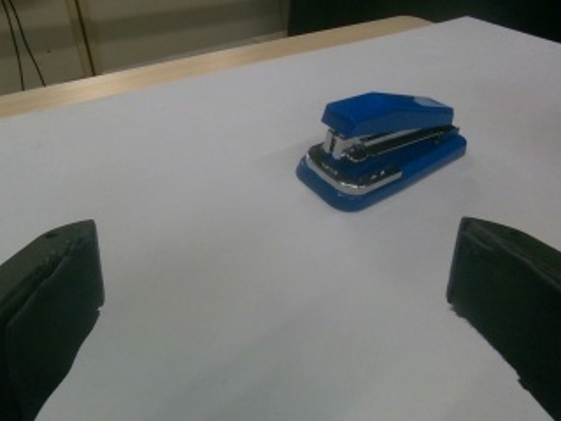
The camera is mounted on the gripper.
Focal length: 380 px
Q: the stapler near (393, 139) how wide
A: 7.0 centimetres
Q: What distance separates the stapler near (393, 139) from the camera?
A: 25.6 centimetres
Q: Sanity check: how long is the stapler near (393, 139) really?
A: 11.6 centimetres
